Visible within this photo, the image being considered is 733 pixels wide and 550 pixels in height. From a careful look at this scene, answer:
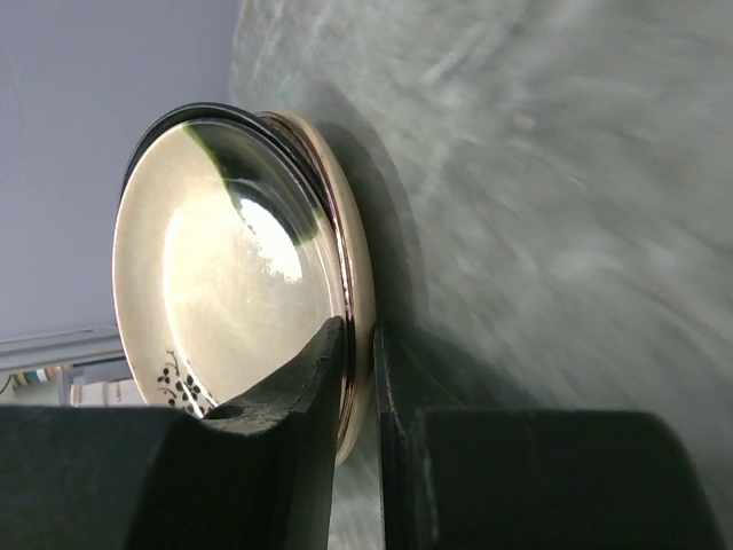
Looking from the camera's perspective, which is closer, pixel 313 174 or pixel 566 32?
pixel 566 32

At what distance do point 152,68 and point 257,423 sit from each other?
1.209 feet

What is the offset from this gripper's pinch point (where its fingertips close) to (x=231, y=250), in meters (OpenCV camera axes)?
(-0.057, -0.028, 0.046)

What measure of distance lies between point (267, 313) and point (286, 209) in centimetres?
4.6

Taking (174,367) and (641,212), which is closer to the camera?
(641,212)

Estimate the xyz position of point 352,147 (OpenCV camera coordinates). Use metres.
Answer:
(-0.008, -0.046, 0.164)

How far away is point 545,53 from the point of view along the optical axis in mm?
87

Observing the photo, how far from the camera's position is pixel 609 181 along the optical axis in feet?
0.257

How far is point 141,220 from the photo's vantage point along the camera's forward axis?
8.28 inches

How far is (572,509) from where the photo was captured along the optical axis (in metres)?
0.029

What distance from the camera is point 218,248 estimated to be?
201 millimetres

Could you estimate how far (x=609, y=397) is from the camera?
83 mm

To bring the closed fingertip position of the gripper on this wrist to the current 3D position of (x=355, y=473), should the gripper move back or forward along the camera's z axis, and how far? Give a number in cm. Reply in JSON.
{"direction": "forward", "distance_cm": 4.4}

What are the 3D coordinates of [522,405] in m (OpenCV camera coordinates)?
(0.034, 0.030, 0.103)

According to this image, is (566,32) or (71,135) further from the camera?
(71,135)

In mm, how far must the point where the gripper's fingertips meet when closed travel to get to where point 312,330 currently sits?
23

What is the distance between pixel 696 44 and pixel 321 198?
3.93 inches

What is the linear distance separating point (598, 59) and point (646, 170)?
22 millimetres

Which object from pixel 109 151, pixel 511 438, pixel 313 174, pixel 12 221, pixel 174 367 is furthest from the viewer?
pixel 12 221

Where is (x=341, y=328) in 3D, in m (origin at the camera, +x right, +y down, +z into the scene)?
(-0.010, 0.016, 0.133)

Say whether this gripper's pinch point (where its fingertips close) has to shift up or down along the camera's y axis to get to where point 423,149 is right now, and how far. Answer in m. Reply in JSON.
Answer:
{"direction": "up", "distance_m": 0.053}

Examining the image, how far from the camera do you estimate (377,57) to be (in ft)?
0.463

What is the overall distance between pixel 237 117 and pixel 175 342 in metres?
0.124

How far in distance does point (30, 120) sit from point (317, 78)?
0.980ft

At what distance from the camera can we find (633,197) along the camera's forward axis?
7.5 cm

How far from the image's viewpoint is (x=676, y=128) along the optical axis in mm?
68

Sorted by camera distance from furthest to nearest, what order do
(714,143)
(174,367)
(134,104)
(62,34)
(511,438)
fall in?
(134,104), (62,34), (174,367), (714,143), (511,438)
